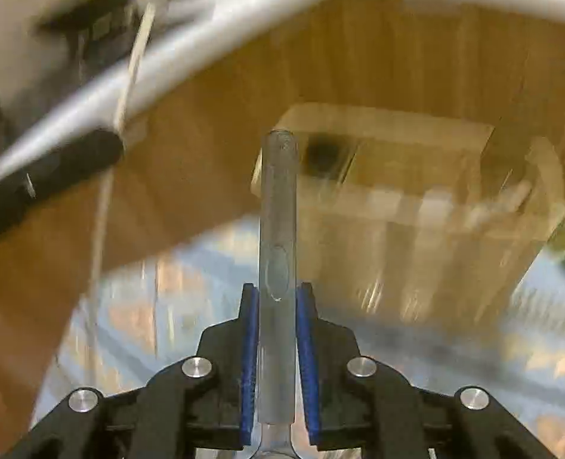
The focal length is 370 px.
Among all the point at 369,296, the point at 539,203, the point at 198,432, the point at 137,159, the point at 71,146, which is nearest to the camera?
the point at 198,432

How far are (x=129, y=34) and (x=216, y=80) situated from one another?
281mm

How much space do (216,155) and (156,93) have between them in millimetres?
221

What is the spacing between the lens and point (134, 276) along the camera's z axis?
0.392 meters

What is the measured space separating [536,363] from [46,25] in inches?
38.18

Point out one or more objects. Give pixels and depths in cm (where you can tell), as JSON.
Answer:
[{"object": "patterned rug", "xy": [549, 358], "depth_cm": 24.2}, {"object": "wooden utensil box", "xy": [406, 203]}, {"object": "clear plastic spoon", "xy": [278, 215]}]

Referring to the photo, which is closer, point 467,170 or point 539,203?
point 539,203

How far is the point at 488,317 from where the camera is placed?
0.843 feet

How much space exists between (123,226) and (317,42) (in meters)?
0.676

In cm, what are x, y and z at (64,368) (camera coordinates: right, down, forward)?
(-23.9, 15.7, 33.3)

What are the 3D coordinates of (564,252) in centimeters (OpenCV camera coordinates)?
(76.3, 7.4, 78.1)

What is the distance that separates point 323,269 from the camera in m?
0.281

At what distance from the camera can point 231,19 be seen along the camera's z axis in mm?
638

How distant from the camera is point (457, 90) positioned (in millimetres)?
881

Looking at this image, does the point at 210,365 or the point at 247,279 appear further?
the point at 247,279

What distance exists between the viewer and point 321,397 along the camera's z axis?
7.7 cm

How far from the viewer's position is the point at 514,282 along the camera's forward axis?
0.683 ft

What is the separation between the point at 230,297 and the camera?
353 millimetres
